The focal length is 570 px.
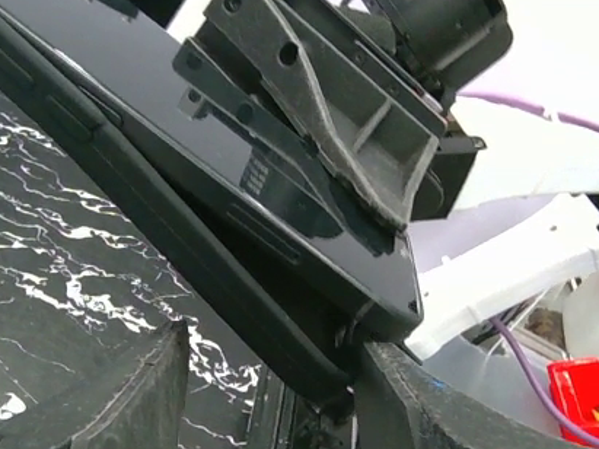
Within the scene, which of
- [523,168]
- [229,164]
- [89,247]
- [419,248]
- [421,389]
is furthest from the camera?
[419,248]

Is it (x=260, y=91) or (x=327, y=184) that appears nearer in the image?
(x=327, y=184)

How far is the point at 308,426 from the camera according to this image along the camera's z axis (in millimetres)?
572

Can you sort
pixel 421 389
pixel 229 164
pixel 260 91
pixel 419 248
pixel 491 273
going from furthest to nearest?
pixel 419 248 → pixel 491 273 → pixel 260 91 → pixel 229 164 → pixel 421 389

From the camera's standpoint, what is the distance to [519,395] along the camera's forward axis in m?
0.817

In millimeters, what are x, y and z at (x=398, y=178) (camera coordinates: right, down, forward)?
(33, -15, 197)

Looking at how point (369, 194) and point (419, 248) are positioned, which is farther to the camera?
point (419, 248)

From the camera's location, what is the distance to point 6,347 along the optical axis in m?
0.467

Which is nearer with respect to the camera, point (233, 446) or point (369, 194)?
point (369, 194)

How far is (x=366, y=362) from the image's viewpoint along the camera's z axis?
12.1 centimetres

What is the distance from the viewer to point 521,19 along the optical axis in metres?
0.647

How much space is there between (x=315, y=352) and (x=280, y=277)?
0.019m

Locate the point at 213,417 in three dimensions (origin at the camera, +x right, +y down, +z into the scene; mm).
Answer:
(-81, 182, 525)

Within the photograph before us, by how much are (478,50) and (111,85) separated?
0.756 ft

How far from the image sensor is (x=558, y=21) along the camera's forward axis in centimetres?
64.3

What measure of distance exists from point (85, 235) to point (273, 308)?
529 millimetres

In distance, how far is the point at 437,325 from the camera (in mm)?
505

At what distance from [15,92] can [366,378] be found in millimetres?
92

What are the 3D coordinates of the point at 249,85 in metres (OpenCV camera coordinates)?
(-0.018, -0.050, 0.212)

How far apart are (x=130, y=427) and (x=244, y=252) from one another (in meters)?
0.048

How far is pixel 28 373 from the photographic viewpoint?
0.460 m

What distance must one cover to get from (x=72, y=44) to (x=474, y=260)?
1.466ft

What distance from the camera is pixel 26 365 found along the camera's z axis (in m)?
0.466
